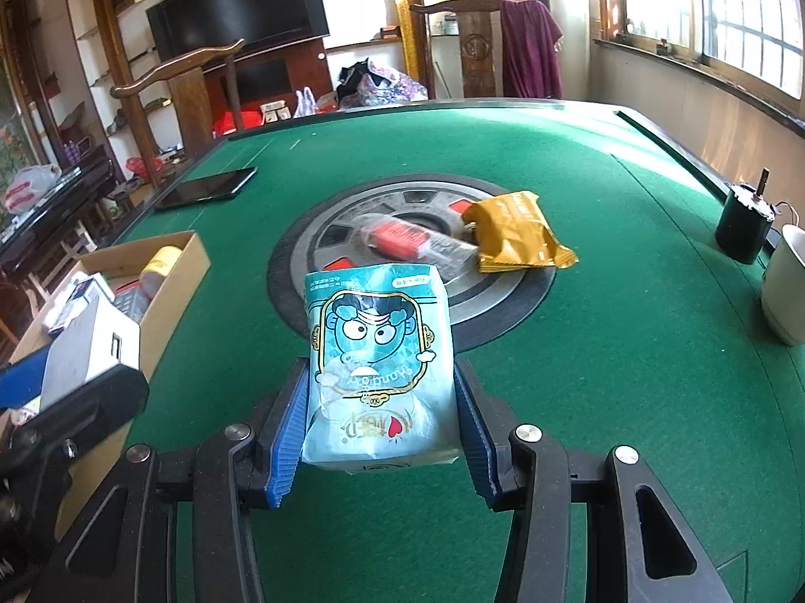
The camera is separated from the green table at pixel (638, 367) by 15.1 cm.
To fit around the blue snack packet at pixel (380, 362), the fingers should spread 4.8 cm.
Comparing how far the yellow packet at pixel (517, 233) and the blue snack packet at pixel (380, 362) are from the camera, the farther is the yellow packet.
